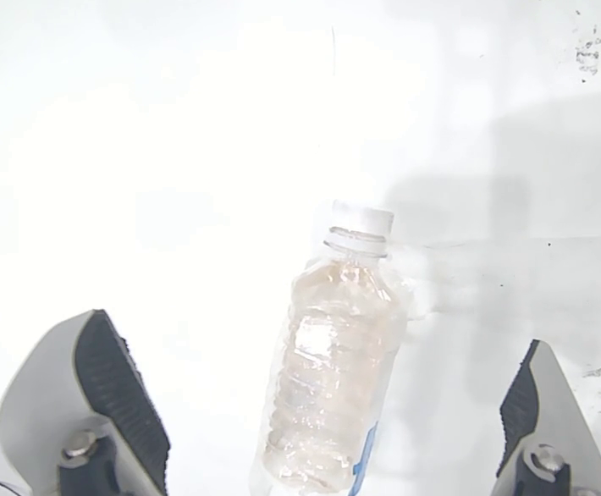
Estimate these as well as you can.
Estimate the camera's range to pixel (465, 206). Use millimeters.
The depth is 219 mm.
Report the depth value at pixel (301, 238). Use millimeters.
About 240 mm.
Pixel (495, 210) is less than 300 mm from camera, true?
Yes.
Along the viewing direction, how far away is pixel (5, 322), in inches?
It's 11.5 in away.
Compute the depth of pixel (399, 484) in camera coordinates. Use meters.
I'd say 0.250 m.
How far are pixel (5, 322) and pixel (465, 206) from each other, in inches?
12.6 in or so.
